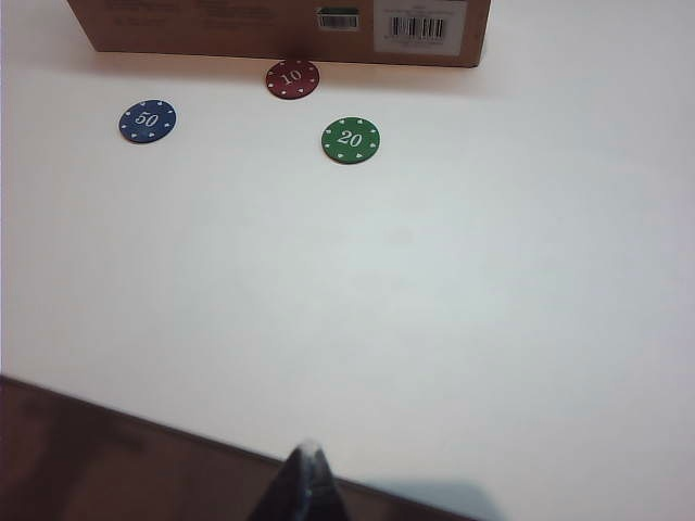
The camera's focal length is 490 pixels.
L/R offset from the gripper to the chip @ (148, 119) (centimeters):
left by 13.9
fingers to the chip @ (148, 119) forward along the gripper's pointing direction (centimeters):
27.9
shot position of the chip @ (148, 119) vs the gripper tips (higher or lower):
higher
